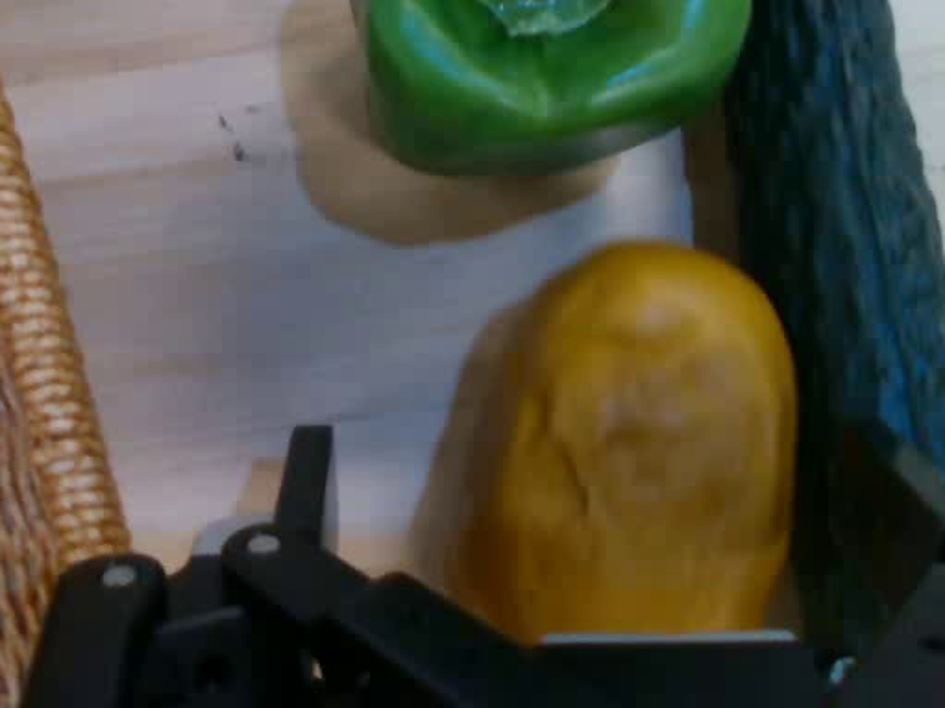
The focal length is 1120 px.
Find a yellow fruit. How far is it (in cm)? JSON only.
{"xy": [635, 512], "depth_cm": 20.3}
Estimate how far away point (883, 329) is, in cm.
21.2
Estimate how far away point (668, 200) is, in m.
0.26
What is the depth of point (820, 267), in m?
0.22
